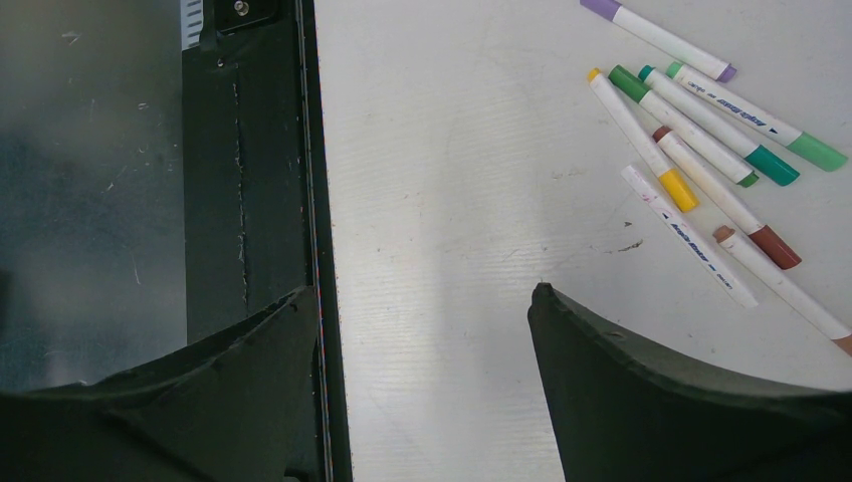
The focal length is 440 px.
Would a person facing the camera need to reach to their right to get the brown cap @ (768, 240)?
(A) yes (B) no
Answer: (B)
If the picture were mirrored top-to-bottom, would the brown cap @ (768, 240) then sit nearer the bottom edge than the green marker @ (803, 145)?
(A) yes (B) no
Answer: (B)
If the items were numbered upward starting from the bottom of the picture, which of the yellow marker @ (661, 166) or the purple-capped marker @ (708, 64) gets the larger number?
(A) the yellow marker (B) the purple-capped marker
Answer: (B)
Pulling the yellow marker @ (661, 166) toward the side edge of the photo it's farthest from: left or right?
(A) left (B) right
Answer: (A)
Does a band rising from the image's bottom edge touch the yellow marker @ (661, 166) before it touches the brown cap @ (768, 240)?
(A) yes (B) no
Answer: (B)
